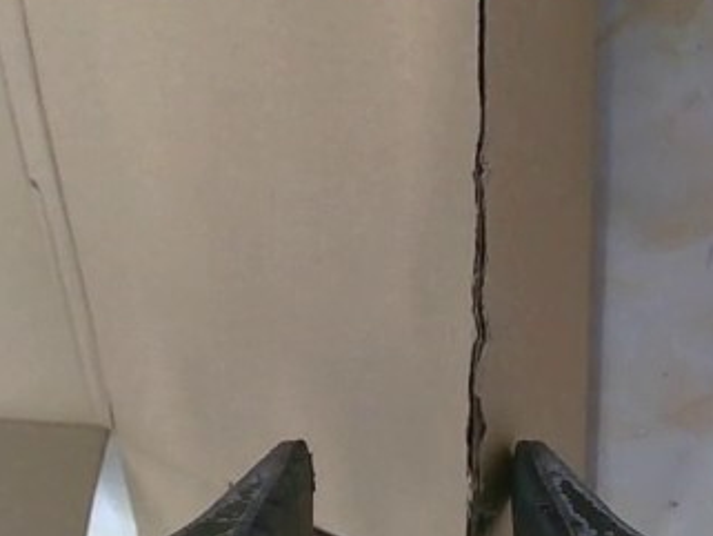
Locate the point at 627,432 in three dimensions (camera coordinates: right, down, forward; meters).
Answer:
(0.058, 0.035, 0.199)

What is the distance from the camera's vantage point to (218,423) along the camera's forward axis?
0.931ft

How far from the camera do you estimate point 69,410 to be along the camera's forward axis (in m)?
0.332

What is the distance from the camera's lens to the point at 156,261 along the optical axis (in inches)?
10.81

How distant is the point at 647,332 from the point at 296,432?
0.110 meters

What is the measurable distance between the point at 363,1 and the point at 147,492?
19.0 centimetres

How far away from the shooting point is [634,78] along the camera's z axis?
0.570ft

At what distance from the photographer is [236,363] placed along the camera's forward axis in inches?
10.60

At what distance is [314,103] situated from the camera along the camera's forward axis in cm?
21.9

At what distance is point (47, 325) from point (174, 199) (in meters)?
0.089

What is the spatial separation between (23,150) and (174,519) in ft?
0.410

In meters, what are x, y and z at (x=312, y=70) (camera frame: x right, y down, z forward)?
(-0.009, -0.043, 0.216)

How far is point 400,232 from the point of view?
216 mm

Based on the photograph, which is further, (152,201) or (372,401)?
(152,201)

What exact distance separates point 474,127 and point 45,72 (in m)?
0.139

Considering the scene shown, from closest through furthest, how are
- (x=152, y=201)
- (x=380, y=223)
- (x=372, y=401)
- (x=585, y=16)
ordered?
(x=585, y=16) < (x=380, y=223) < (x=372, y=401) < (x=152, y=201)

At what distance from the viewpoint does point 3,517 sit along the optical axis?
328 millimetres

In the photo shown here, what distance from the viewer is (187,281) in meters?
0.269

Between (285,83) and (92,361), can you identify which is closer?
(285,83)

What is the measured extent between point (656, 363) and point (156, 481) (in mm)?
184

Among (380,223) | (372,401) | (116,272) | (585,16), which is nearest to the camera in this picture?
(585,16)

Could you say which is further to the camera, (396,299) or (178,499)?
(178,499)

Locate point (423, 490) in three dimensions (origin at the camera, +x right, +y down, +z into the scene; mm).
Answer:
(17, 56, 240)
